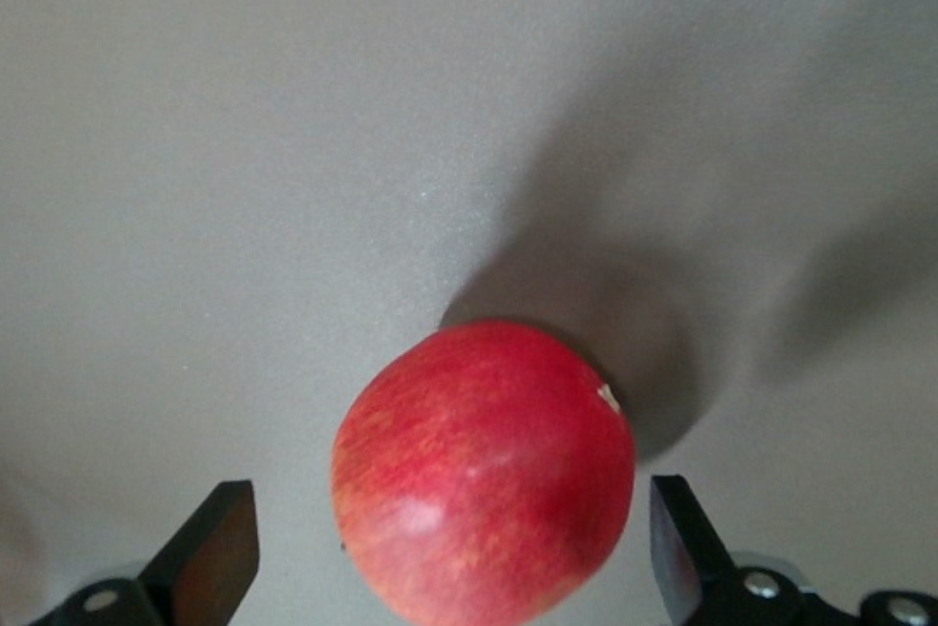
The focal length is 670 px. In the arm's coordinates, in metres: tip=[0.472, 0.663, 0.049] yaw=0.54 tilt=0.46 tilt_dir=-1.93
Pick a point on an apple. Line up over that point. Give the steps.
Apple: at (482, 460)
Going straight down, the gripper lands at: (456, 491)
Error right in the image ≈ 0.014 m
Error up in the image ≈ 0.025 m
Image right, in the arm's axes = (cos(yaw), sin(yaw)) = (cos(0.54), sin(0.54)) = (0.858, 0.514)
Image up, in the arm's axes = (-sin(yaw), cos(yaw)) = (-0.514, 0.858)
Move = error right * image right + error up * image up = 0.014 * (0.858, 0.514) + 0.025 * (-0.514, 0.858) = (-0.001, 0.029) m
Goal = tip + move = (0.472, 0.663) + (-0.001, 0.029) = (0.471, 0.692) m
Distance to move = sqrt((-0.001)^2 + 0.029^2) = 0.029 m
Lined up to begin with (within 0.02 m)? 0.029 >= 0.02, so no
